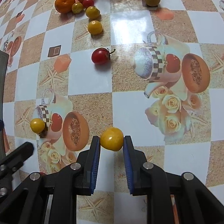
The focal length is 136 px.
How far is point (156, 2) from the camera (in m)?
0.149
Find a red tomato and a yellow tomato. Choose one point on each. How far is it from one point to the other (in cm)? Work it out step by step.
Red tomato: pixel (101, 56), depth ≈ 15.5 cm
Yellow tomato: pixel (112, 139), depth ≈ 10.9 cm
Offset in the image plane ≈ 8.8 cm
Depth offset = 15.5 - 10.9 = 4.6 cm
Total distance = sqrt(offset in the image plane^2 + depth offset^2) = sqrt(8.8^2 + 4.6^2) = 9.9 cm
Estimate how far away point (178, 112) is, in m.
0.143
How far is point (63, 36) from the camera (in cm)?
19.2
